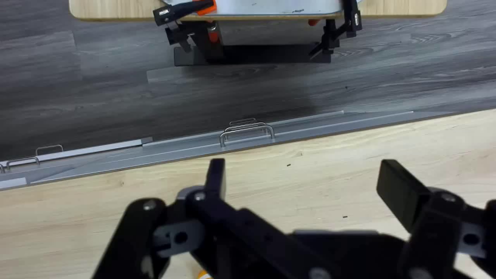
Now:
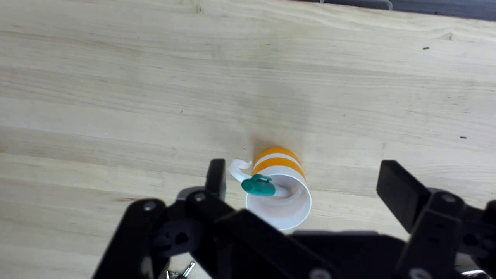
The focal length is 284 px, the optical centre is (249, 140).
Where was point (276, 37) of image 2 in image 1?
[182, 186]
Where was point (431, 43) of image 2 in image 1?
[291, 161]
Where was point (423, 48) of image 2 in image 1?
[287, 165]
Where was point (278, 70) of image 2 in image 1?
hidden
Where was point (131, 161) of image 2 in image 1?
out of view
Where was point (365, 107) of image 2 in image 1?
[265, 215]
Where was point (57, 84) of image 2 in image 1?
[21, 267]
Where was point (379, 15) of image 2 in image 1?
[248, 153]
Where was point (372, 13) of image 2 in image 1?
[243, 153]
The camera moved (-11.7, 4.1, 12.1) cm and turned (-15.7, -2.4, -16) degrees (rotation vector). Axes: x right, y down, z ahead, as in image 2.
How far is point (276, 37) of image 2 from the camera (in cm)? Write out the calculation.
Same point in image 1: (182, 186)
Lens distortion: small
Corrected for the turn = (182, 186) rotated by (15.7, 2.4, 16) degrees = (195, 90)
Shift in x = 195 - 276 = -81 px
Pixels from centre = 195 - 249 = -54 px
Depth = (focal length * move right - pixels from centre * move ahead) / shift = (284 * (-11.7) - (-54) * 12.1) / (-81) = (-3322.8 - (-653.4)) / (-81) = -2669.4 / (-81) = 33.0 cm
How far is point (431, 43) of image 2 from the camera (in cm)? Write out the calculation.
Same point in image 1: (291, 161)
Lens distortion: small
Corrected for the turn = (291, 161) rotated by (15.7, 2.4, 16) degrees = (307, 96)
Shift in x = 307 - 431 = -124 px
Pixels from centre = 307 - 249 = 58 px
Depth = (focal length * move right - pixels from centre * move ahead) / shift = (284 * (-11.7) - 58 * 12.1) / (-124) = (-3322.8 - 701.8) / (-124) = -4024.6 / (-124) = 32.5 cm
